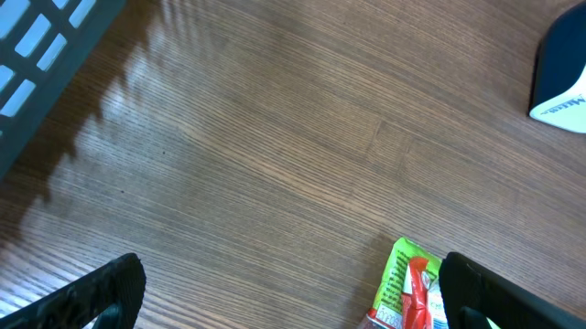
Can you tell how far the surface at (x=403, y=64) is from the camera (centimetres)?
30.2 cm

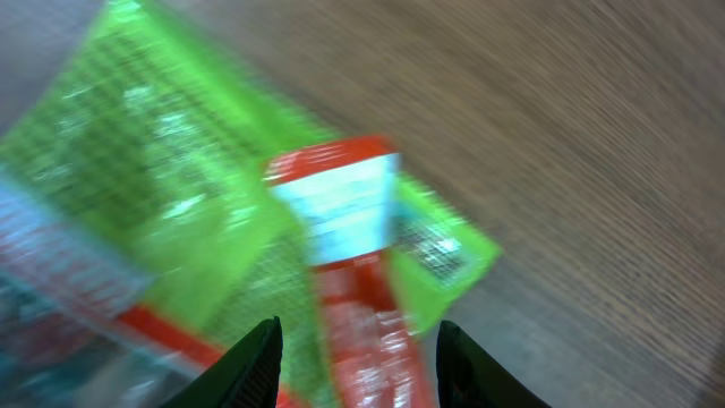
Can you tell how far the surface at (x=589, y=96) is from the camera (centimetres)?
15.2 cm

